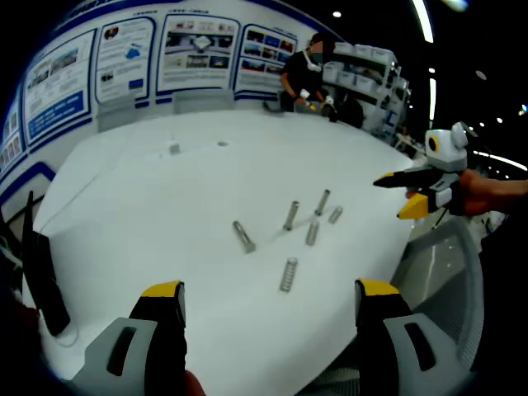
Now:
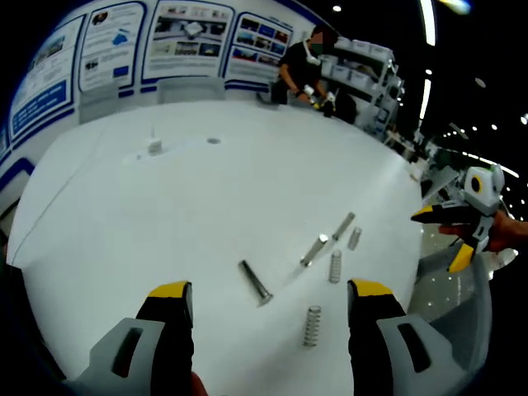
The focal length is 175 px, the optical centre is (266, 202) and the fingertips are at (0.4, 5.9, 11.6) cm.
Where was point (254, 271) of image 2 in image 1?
[244, 229]
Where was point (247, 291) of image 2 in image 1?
[238, 243]
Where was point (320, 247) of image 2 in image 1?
[296, 209]
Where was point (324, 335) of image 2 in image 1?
[299, 284]
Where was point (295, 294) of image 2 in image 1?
[276, 249]
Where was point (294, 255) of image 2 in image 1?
[278, 222]
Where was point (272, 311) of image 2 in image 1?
[256, 260]
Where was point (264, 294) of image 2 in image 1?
[250, 243]
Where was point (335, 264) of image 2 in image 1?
[313, 230]
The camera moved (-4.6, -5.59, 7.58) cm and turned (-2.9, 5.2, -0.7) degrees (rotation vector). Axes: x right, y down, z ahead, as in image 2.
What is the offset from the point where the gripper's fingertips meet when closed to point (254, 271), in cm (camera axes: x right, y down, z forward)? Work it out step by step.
Match in image 1: (244, 229)
Lens distortion: small
With the camera's turn undone = (244, 229) rotated by (2.9, -5.2, 0.7) degrees = (228, 220)
Disparity in y = 220 − 271 = -51 px
Pixels from centre = 220 − 202 = 18 px
Depth = (focal length × move down − pixels from centre × move ahead) ÷ disparity = (175 × (-5.59) − 18 × 7.58) ÷ (-51) = (-978.25 − 136.44) ÷ (-51) = -1114.69 ÷ (-51) = 21.9 cm
Right of the camera ≈ -1.6 cm
Down from the camera ≈ 9.1 cm
From the fingertips = (right, down, depth) − fingertips = (-1.6, 9.1, 21.9) − (0.4, 5.9, 11.6) = (-2.0, 3.2, 10.3) cm
Between the fingers? no
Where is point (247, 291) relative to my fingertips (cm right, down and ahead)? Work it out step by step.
Match in image 1: (238, 243)
Lens distortion: too large to triangulate
Depth by eye ≈ 18.8 cm
Right of the camera ≈ -2.3 cm
Down from the camera ≈ 10.6 cm
From the fingertips = (right, down, depth) − fingertips = (-2.3, 10.6, 18.8) − (0.4, 5.9, 11.6) = (-2.7, 4.7, 7.2) cm
Between the fingers? no
